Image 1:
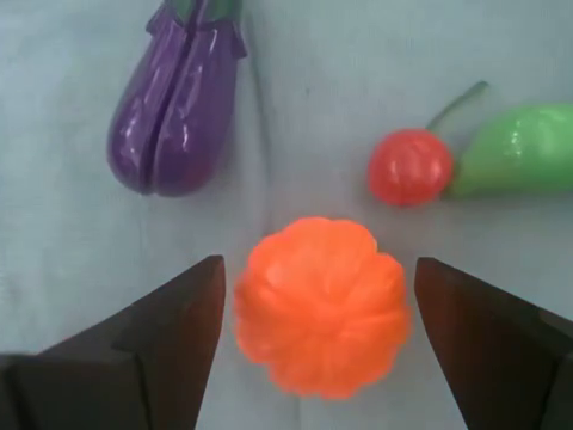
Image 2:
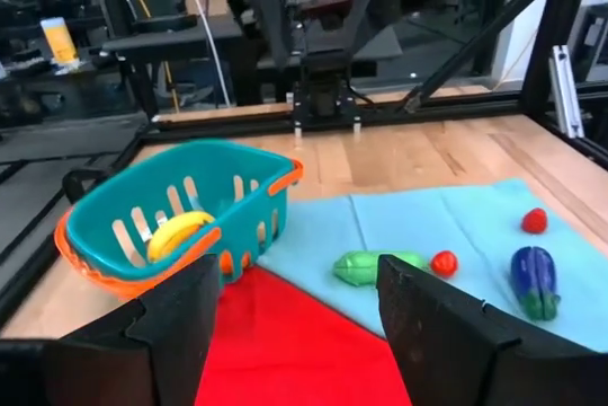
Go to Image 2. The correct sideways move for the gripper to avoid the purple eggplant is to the left.
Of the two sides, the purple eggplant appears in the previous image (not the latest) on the left.
